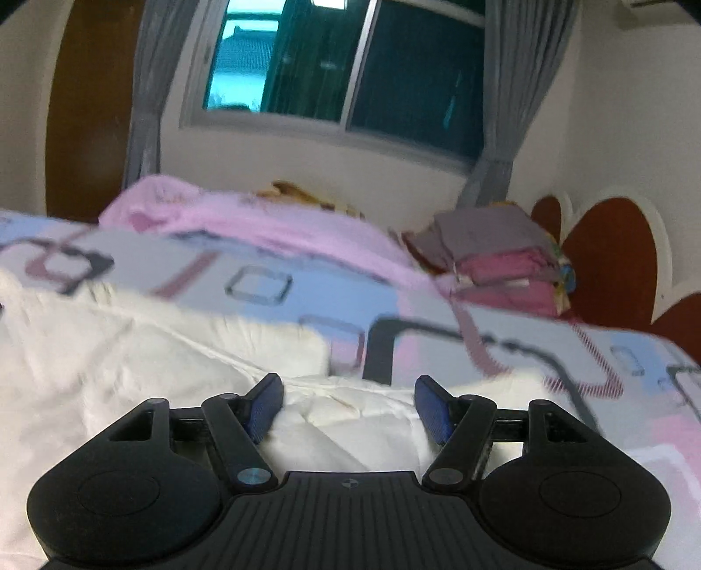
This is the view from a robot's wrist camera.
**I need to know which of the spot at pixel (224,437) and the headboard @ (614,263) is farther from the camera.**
headboard @ (614,263)

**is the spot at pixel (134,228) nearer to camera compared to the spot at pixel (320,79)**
yep

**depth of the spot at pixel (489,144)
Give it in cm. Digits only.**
145.6

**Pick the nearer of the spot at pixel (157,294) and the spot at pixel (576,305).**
spot at pixel (157,294)

